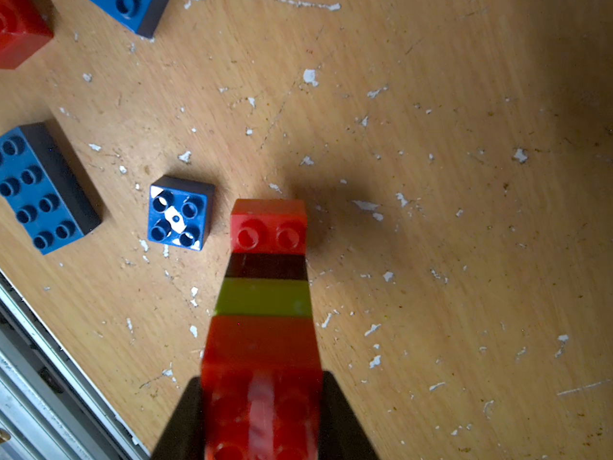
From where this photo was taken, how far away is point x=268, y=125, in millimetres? 170 millimetres
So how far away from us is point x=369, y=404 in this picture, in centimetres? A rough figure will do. 25 centimetres
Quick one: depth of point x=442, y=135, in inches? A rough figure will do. 7 inches
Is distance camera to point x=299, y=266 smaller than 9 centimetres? no
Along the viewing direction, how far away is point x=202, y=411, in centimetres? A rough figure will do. 8 centimetres
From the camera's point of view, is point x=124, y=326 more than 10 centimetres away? yes
